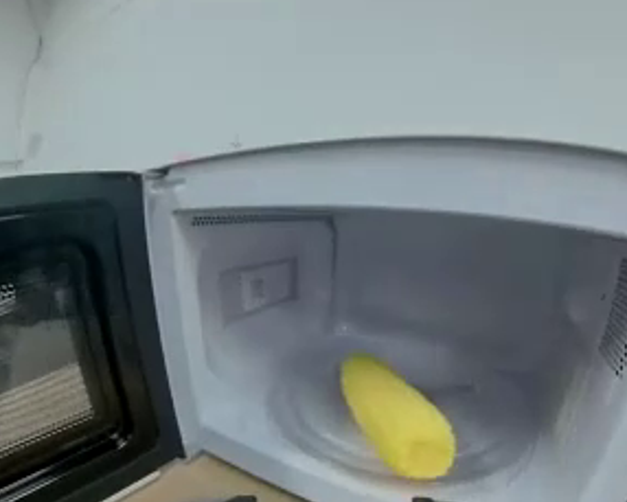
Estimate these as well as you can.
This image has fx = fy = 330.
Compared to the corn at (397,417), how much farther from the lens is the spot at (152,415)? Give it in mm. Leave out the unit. 47
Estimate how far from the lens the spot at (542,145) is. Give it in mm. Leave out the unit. 114
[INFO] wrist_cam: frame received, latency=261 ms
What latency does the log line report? 261 ms
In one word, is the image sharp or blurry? Blurry
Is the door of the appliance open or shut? The door is open.
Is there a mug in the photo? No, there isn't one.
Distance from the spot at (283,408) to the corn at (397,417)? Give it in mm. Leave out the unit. 126
